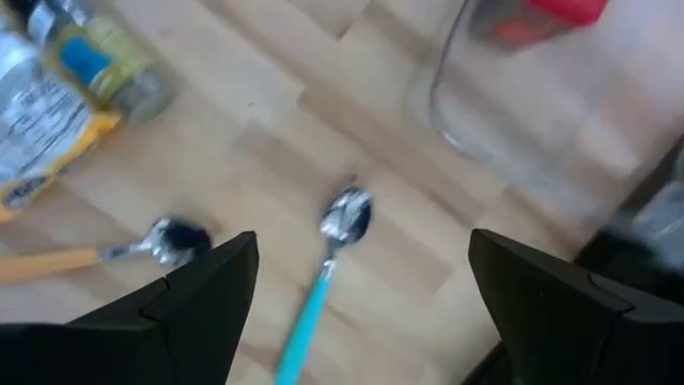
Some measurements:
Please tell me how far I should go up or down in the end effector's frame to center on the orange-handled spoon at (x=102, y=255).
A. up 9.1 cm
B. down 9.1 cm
B
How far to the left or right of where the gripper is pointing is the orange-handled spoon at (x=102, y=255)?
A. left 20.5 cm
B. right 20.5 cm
A
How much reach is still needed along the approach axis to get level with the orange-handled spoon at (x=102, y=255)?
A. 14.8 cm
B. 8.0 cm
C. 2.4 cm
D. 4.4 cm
A
